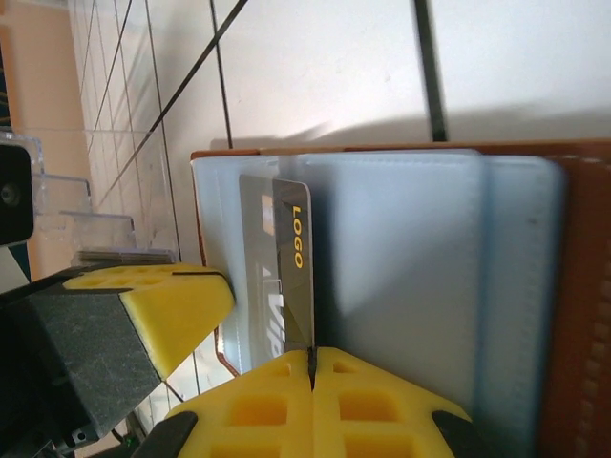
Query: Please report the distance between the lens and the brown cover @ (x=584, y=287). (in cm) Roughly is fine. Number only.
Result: 5
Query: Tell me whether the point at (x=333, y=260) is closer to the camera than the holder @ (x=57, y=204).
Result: Yes.
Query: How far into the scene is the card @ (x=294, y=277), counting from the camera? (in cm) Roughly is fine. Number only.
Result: 9
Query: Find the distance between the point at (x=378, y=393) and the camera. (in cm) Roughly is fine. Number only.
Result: 7
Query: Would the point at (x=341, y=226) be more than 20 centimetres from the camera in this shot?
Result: No.
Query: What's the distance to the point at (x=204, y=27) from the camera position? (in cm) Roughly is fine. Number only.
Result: 17
